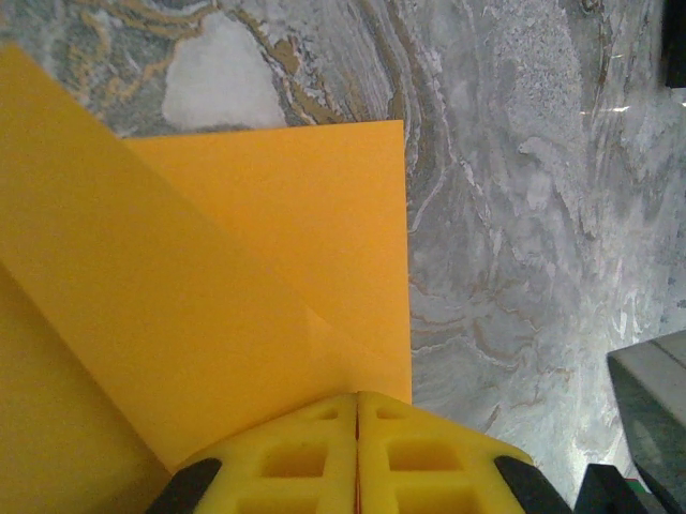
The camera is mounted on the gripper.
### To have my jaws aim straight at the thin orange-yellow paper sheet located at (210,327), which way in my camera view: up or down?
Up, toward the thin orange-yellow paper sheet located at (210,327).

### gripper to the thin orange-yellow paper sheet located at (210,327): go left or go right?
Easy: left.

